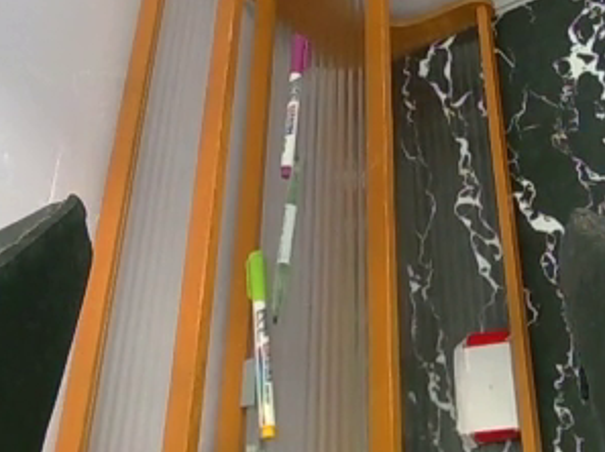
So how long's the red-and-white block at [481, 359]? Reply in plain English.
The maximum extent of the red-and-white block at [481, 359] is roughly 0.080 m.
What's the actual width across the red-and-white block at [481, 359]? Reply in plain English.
The estimated width of the red-and-white block at [481, 359] is 0.046 m.
